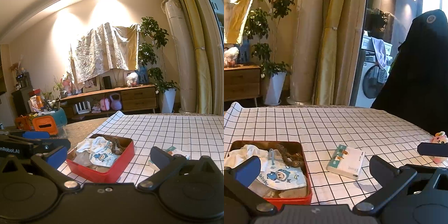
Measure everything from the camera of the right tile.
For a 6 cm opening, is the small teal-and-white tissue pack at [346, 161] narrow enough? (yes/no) No.
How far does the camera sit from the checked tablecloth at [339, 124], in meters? About 0.704 m.
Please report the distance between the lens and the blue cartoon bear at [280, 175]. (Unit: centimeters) About 32.6 cm.
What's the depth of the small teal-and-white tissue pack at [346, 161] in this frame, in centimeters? About 44.9 cm.
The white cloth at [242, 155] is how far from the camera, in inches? About 13.9 in.
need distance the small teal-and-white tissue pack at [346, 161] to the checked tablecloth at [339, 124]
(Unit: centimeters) About 27.1 cm.
